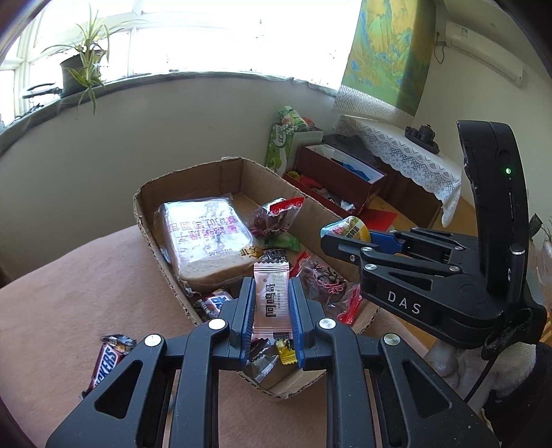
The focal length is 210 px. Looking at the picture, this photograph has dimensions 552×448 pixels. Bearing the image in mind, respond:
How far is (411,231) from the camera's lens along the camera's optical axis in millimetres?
161

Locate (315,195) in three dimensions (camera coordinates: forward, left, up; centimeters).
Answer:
(72.6, -15.3, 11.9)

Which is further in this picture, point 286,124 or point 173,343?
point 286,124

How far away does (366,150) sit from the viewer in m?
0.941

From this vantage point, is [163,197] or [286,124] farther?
[286,124]

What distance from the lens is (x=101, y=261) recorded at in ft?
0.647

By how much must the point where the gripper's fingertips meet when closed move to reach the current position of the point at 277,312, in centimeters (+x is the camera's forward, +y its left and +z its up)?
(-1.8, -0.3, -1.2)

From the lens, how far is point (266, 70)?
60.6cm

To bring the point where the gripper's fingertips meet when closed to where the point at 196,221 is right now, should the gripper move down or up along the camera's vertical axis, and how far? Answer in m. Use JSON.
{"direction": "up", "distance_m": 0.043}

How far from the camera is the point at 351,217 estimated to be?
0.584 feet

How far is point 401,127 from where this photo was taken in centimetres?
146.9

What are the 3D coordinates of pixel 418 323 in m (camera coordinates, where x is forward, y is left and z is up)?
(0.073, -0.067, -0.043)

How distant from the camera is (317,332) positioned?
0.077 metres

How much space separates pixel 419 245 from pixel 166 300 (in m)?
0.238

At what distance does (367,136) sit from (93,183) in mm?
1162

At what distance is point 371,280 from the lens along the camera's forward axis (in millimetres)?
100

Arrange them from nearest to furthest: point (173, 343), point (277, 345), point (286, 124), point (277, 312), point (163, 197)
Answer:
point (173, 343) < point (277, 312) < point (277, 345) < point (163, 197) < point (286, 124)

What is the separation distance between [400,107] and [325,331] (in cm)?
187.3

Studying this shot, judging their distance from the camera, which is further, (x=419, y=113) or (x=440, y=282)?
(x=419, y=113)

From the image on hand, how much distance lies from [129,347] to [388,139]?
3.666ft

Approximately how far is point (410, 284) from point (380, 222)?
2.288 feet

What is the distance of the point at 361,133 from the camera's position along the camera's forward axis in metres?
0.946

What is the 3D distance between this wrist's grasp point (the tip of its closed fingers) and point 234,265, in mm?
68

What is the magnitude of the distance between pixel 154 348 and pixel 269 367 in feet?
0.342

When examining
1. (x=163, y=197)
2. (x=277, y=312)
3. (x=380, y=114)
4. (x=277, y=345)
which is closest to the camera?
(x=277, y=312)

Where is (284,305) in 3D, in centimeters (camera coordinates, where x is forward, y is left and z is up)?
(11.4, -0.7, -4.3)

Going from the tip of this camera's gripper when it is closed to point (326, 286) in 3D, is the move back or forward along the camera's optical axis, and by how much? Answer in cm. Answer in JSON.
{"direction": "forward", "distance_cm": 5.4}
